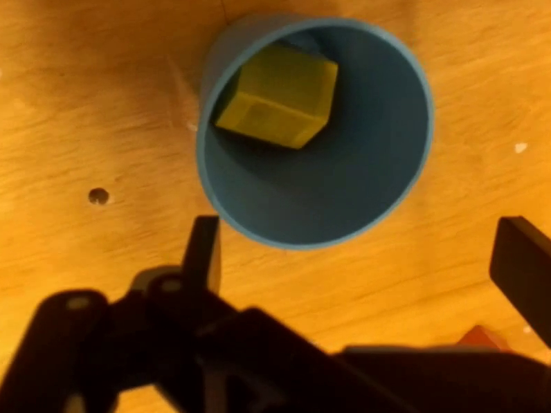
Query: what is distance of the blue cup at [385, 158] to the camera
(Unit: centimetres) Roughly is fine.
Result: Around 19 cm.
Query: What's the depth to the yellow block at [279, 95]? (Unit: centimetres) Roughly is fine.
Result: Depth: 19 cm.
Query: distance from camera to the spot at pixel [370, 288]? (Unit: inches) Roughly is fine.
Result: Somewhere near 12 in.
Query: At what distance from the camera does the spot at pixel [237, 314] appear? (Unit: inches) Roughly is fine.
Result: Close to 4 in.
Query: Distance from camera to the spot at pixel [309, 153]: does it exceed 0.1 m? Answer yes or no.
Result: Yes
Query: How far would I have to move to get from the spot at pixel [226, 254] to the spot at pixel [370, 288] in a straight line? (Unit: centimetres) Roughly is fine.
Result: ~9 cm
